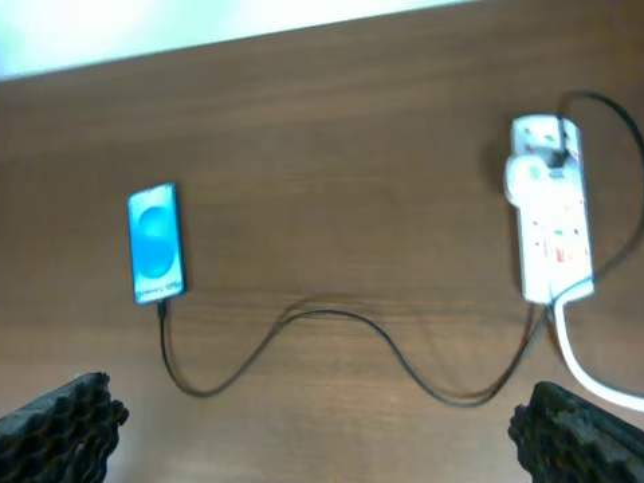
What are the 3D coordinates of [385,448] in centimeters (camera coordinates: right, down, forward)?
(7.0, 22.6, 47.4)

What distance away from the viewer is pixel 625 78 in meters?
0.510

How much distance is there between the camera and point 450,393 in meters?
0.473

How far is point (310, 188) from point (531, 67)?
1.035ft

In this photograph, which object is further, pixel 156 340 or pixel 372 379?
pixel 156 340

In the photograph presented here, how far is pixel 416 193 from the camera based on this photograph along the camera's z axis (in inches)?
21.02

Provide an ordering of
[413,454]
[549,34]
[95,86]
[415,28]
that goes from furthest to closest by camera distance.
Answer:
[95,86] → [415,28] → [549,34] → [413,454]

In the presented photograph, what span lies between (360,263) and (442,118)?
0.695 feet

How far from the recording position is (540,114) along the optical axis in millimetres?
522

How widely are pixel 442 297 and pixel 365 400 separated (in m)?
0.145

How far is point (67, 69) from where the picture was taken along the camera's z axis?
72.5 centimetres

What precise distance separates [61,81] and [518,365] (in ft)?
2.638

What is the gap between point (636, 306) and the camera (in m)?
0.450

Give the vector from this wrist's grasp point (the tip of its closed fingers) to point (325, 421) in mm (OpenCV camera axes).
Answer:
(4, 171, 400)

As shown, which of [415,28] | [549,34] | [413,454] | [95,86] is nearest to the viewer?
[413,454]

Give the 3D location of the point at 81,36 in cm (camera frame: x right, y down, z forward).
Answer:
(-36.9, -31.4, 66.2)

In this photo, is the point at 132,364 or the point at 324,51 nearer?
the point at 132,364

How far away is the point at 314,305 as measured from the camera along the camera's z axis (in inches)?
20.84

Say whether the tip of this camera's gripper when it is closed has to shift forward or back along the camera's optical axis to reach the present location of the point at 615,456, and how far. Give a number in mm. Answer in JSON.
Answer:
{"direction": "back", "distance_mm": 29}

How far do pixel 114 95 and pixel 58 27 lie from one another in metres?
0.118

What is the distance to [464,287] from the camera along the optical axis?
1.624 feet

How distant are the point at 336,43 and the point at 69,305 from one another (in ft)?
1.733

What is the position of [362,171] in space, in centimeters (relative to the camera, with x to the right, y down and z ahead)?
(5.2, -9.0, 55.7)

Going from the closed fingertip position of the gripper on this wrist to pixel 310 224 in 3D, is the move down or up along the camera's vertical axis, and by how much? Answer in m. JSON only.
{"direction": "up", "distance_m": 0.056}

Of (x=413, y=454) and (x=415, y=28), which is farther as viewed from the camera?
(x=415, y=28)

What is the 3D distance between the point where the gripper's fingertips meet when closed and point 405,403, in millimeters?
422

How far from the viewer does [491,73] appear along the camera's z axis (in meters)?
0.550
